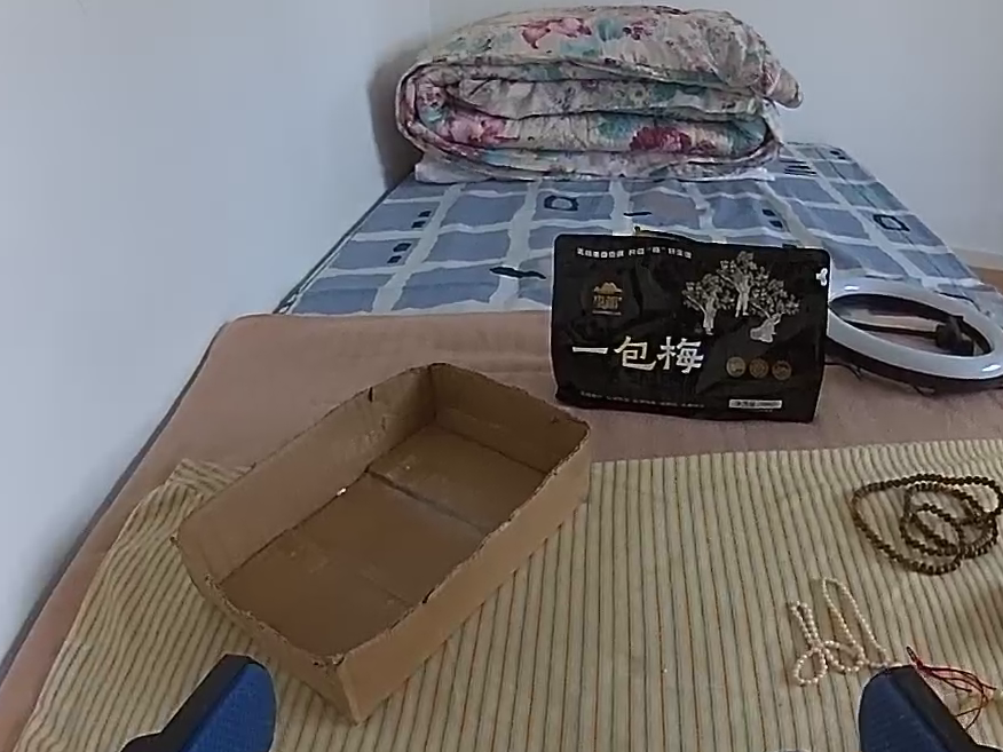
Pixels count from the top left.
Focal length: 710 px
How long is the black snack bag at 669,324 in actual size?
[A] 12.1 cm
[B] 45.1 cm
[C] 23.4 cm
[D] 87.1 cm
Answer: C
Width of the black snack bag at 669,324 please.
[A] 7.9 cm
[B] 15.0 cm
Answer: B
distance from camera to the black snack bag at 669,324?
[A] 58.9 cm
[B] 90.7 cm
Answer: A
